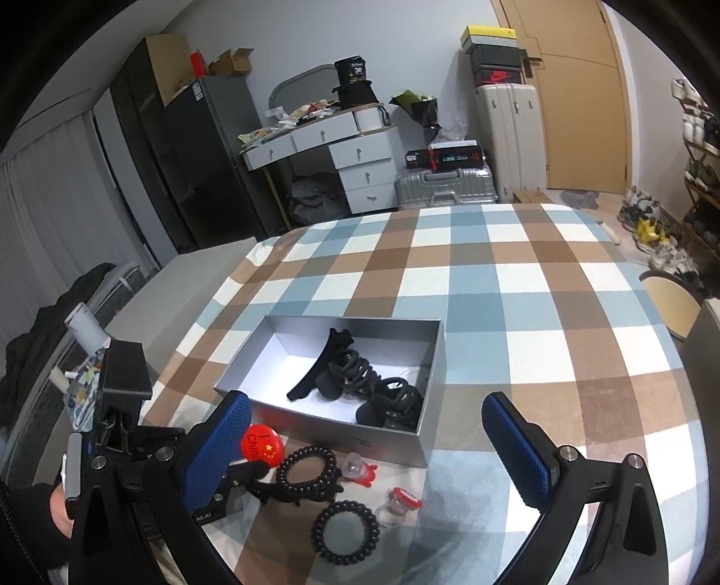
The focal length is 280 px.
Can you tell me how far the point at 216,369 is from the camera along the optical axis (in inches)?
12.95

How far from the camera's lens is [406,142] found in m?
1.561

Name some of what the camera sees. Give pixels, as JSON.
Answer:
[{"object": "box", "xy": [314, 416]}]

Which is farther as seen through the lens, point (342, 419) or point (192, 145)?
point (192, 145)

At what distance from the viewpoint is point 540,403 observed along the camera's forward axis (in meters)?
0.188

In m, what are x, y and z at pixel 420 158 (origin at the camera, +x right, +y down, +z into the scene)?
(0.260, -0.760, 1.199)

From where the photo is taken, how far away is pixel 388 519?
0.512ft

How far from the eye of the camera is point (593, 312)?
0.230 metres

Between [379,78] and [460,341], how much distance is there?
6.133 feet

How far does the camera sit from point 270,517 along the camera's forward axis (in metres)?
0.170

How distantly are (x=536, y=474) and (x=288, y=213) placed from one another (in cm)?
209.7

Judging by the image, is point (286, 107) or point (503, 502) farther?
point (286, 107)

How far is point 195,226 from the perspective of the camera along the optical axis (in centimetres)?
198.6

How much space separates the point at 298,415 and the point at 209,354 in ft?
0.863

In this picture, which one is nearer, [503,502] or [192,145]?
[503,502]

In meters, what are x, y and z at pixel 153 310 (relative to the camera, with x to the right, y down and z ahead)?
(-0.453, -0.006, 0.456)

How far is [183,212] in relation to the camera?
1.917m

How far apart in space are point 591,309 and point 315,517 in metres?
0.336
